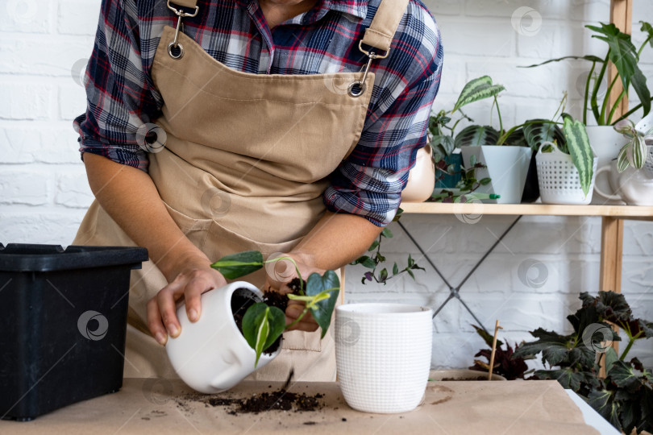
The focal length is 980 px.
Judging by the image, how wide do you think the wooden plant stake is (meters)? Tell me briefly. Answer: Just about 0.007 m.
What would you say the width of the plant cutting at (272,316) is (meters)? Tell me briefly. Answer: Close to 0.127 m.
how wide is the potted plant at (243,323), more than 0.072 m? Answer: yes
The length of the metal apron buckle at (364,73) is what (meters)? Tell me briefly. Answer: Maybe 0.061 m.
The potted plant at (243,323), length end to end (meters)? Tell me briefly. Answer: I make the potted plant at (243,323) about 0.186 m.
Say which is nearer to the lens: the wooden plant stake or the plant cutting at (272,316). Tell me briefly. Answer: The plant cutting, it seems.
